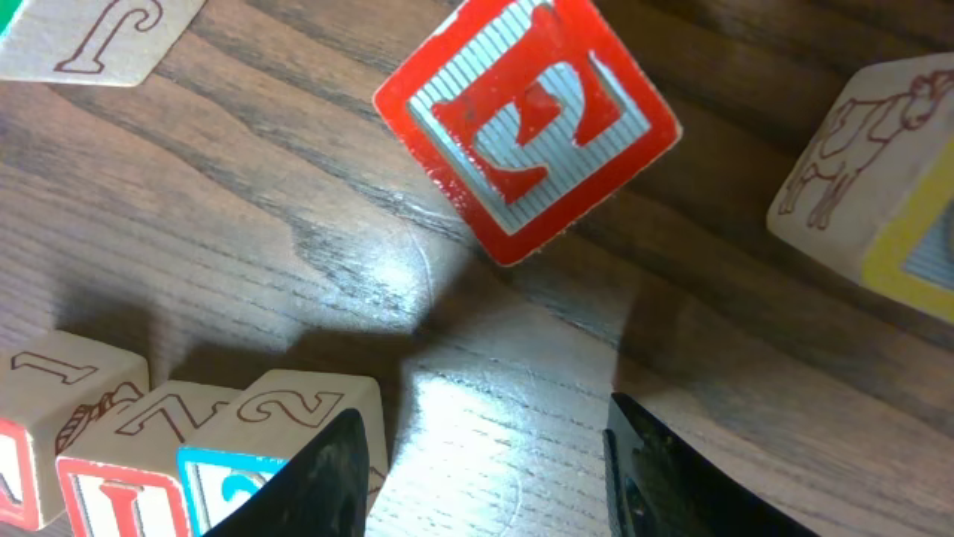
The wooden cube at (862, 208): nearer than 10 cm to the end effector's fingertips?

Yes

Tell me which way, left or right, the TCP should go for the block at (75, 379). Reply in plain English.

To bring the tool in line with the block at (75, 379), nudge it left.

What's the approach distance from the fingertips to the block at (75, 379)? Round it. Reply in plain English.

Along the gripper's pointing direction, the block at (75, 379) lies ahead of the fingertips by 2 cm.

